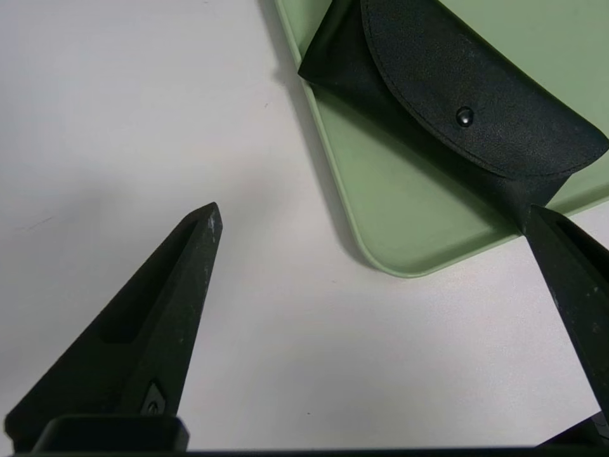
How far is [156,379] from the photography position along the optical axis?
0.252ft

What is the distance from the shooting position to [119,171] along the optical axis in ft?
0.72

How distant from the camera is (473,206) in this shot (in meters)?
0.24

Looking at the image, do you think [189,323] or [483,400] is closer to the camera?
[189,323]

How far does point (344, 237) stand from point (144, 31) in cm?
15.3

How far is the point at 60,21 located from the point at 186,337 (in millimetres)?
202

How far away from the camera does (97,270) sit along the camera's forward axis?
0.722ft

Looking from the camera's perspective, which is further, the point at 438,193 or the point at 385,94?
the point at 438,193

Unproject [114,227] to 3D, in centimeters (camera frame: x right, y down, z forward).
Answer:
(-9.7, 0.0, 22.1)

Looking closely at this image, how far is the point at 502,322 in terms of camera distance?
25.0cm

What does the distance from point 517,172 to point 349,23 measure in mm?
116

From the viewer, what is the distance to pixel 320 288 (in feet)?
0.77

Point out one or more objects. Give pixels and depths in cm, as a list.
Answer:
- case (476,120): 20.1 cm

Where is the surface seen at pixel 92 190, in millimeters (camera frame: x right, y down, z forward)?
(-108, -19, 219)

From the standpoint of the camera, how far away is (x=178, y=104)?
0.22 meters

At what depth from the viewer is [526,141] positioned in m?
0.21

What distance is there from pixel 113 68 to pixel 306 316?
16.6 cm

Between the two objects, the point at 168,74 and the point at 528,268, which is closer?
the point at 168,74
